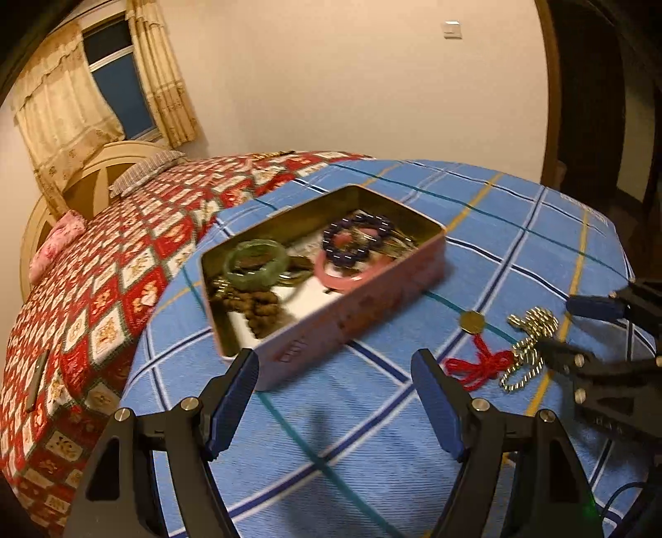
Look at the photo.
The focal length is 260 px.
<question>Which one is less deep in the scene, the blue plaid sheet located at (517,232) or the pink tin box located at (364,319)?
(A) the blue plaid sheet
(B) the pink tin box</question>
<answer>(B) the pink tin box</answer>
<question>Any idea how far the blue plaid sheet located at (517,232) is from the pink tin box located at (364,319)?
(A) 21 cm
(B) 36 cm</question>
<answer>(A) 21 cm</answer>
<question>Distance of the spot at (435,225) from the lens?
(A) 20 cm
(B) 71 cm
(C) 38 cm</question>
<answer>(A) 20 cm</answer>
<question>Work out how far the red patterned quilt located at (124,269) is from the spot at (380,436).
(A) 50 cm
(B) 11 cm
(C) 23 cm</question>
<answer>(A) 50 cm</answer>
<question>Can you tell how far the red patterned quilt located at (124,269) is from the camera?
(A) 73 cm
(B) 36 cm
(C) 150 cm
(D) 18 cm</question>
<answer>(B) 36 cm</answer>
